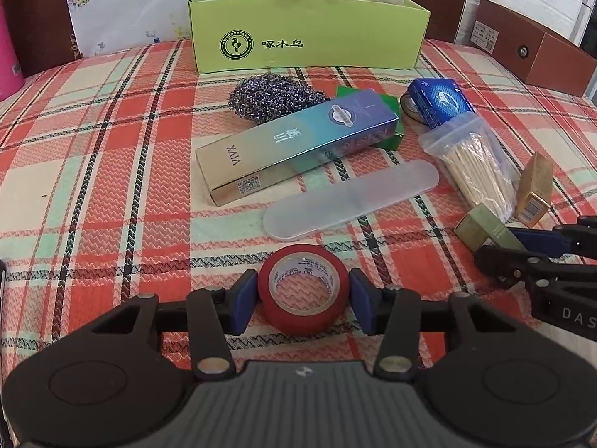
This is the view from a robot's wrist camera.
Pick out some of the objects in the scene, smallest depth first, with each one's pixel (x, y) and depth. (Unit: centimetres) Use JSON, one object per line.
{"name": "blue gradient toothpaste box", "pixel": [234, 167], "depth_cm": 19.8}
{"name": "small brown box", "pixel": [534, 192], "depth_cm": 20.4}
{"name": "blue packet", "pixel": [438, 101], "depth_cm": 25.4}

